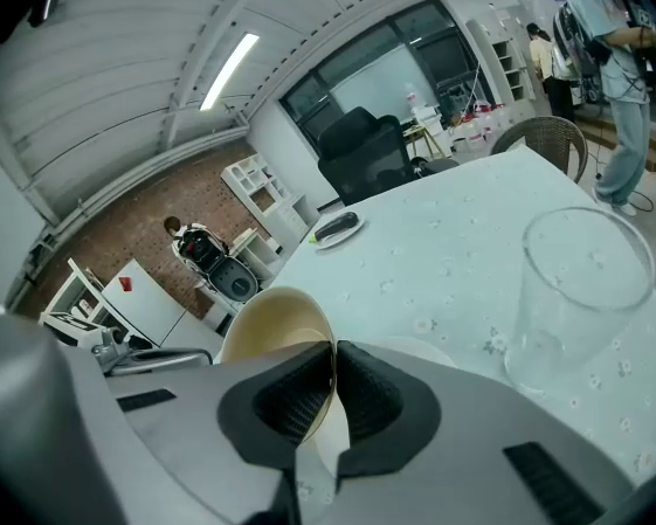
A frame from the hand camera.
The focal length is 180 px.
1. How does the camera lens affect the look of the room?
Wide-angle distortion that bends straight lines
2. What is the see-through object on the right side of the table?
A clear glass
3. Tell me which of the plate @ column 422, row 352 and the surface at column 267, row 190 sits nearer to the lens.
plate @ column 422, row 352
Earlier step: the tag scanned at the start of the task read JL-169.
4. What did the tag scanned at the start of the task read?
JL-169
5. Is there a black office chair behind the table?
Yes, a black office chair stands just behind the table.
